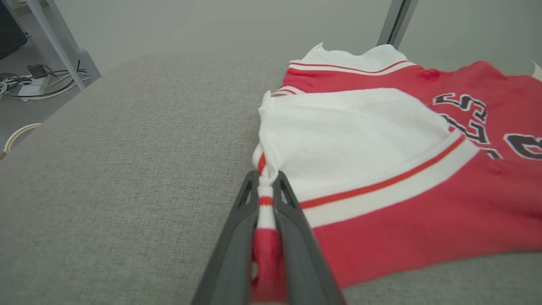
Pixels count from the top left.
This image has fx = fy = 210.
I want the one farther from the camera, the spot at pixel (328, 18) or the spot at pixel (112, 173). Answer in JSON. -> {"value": "spot at pixel (328, 18)"}
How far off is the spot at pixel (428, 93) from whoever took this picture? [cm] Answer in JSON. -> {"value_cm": 21.8}
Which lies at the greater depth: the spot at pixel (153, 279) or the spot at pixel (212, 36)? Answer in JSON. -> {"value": "spot at pixel (212, 36)"}
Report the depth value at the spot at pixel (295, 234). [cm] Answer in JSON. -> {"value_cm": 6.9}
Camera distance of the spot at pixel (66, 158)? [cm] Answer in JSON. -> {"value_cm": 17.5}
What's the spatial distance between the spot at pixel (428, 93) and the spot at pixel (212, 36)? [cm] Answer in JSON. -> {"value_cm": 61.1}
